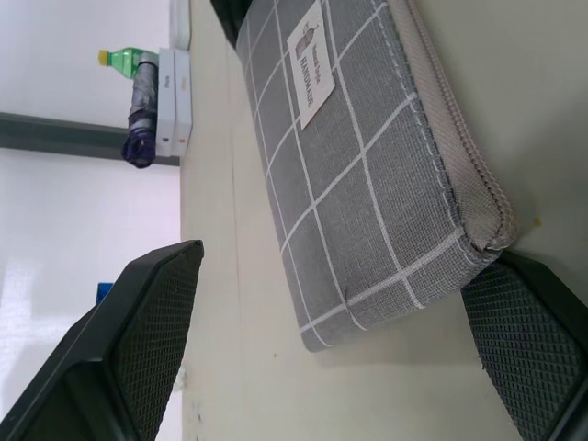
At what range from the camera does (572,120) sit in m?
0.075

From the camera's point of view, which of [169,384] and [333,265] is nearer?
[169,384]

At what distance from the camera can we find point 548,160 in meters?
0.078

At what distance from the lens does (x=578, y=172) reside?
0.243 ft

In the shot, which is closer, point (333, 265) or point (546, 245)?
point (546, 245)

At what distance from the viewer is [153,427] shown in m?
0.068

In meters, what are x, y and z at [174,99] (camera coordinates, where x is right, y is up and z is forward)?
(-0.202, 0.208, 0.605)

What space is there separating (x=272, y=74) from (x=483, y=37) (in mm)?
116

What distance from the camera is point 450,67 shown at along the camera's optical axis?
100 mm

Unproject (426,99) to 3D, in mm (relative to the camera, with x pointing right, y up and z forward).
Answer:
(35, 32, 94)

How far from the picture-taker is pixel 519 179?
82 mm

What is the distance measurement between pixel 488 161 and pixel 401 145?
0.87 inches

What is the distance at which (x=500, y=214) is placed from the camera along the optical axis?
0.268 ft

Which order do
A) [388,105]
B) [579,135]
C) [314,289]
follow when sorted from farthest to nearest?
[314,289]
[388,105]
[579,135]

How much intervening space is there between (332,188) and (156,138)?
55.3 centimetres

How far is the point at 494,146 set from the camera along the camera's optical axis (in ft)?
0.283

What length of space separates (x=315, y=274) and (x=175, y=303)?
0.265ft

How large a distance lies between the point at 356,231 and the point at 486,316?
4.9 centimetres

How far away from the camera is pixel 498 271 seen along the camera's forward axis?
0.079 m

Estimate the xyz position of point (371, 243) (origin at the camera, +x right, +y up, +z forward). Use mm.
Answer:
(24, -7, 111)

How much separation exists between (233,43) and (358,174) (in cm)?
17.4

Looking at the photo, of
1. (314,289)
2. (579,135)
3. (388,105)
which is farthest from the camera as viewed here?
(314,289)

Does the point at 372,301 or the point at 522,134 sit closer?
the point at 522,134
